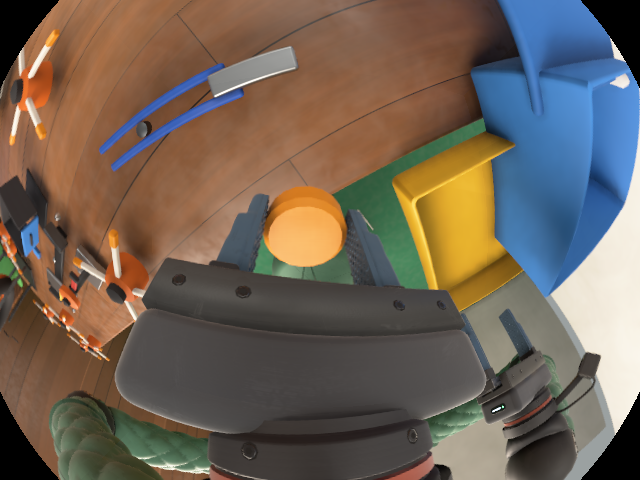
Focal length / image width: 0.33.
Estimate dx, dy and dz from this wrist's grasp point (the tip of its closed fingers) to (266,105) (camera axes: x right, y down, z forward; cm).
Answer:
(-5.6, -14.5, 6.7)

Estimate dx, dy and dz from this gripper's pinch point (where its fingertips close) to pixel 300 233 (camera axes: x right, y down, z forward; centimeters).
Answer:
(-0.3, 1.5, -1.7)

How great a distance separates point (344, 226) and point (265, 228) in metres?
0.051

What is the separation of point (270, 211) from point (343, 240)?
0.052 m

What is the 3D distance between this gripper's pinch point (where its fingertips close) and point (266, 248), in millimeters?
1223

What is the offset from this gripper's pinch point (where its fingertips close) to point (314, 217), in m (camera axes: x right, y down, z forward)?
(0.006, 0.005, -0.023)

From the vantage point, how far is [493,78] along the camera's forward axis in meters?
0.141

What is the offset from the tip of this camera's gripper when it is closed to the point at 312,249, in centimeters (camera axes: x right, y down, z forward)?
(0.4, 2.5, -0.8)

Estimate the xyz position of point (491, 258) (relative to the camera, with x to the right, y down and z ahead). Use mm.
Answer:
(409, 44, 393)

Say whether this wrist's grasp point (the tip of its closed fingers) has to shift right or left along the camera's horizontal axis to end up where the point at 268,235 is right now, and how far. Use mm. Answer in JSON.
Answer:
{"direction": "left", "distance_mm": 24}

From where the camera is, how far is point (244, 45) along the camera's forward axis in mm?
167

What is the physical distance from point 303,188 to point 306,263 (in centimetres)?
5.2

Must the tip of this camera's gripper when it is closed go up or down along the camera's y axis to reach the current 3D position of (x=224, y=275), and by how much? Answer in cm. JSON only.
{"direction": "down", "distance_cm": 3.0}

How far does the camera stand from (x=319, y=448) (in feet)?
0.078

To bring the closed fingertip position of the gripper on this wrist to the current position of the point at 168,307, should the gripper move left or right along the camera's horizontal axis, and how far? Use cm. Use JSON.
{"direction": "left", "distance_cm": 3.1}

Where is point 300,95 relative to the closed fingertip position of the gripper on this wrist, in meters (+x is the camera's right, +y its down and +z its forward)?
(-0.014, -0.154, 0.063)

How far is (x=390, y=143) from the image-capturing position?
25.7 cm

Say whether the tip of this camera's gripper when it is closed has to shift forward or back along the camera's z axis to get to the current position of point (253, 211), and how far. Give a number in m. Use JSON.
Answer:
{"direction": "back", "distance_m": 0.034}

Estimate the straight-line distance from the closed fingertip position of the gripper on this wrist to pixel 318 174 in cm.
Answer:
14.6

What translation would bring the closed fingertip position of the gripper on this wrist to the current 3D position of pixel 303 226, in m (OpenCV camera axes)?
(-0.001, 0.010, -0.020)
